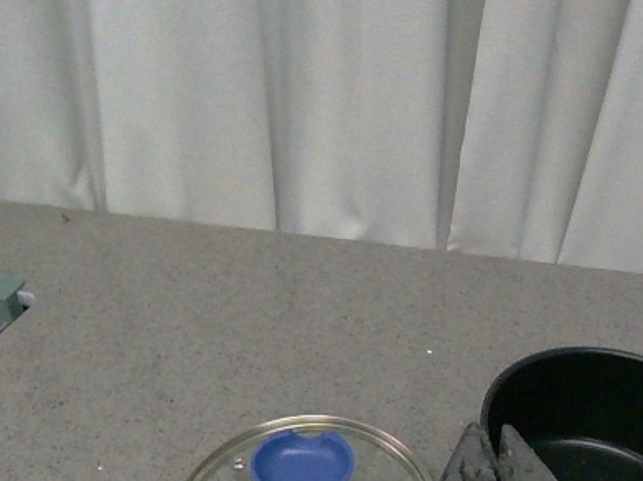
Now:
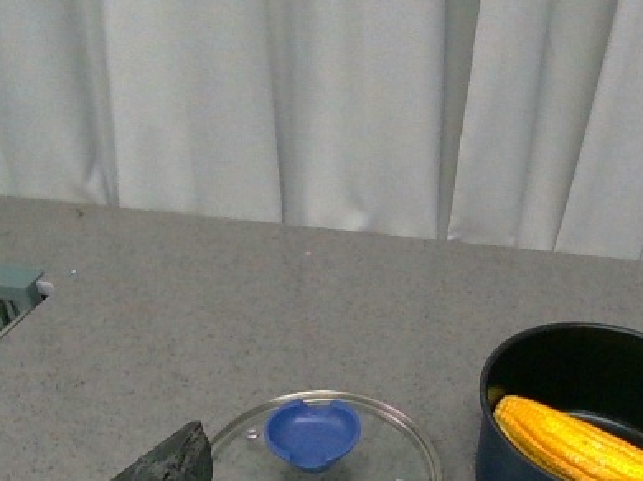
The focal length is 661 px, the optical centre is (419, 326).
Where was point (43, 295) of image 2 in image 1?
[24, 307]
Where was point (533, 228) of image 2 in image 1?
[536, 238]
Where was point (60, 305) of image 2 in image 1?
[41, 318]
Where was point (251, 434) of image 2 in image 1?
[237, 463]
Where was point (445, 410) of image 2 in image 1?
[444, 437]
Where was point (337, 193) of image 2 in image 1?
[333, 201]
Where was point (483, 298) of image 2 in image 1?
[484, 314]
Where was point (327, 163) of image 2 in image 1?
[323, 170]
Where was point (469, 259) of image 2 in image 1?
[469, 271]
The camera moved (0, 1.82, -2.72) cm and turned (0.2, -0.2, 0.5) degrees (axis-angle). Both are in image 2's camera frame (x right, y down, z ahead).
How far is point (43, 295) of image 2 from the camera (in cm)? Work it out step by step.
Match in image 1: (24, 307)
Lens distortion: small
Corrected for the turn = (24, 307) rotated by (-0.2, 0.2, -0.5) degrees = (27, 313)
Disparity in y = 313 − 295 = 18 px
Pixels from centre = 313 − 326 = -13 px
Depth = (focal length × move down − pixels from centre × move ahead) / disparity = (661 × 1.82 − (-13) × (-2.72)) / 18 = (1203.02 − 35.36) / 18 = 1167.66 / 18 = 64.9 cm
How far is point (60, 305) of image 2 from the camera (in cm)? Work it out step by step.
Match in image 1: (41, 318)
Lens distortion: small
Corrected for the turn = (41, 318) rotated by (-0.2, 0.2, -0.5) degrees = (44, 324)
Disparity in y = 324 − 305 = 19 px
Pixels from centre = 324 − 326 = -2 px
Depth = (focal length × move down − pixels from centre × move ahead) / disparity = (661 × 1.82 − (-2) × (-2.72)) / 19 = (1203.02 − 5.44) / 19 = 1197.58 / 19 = 63.0 cm
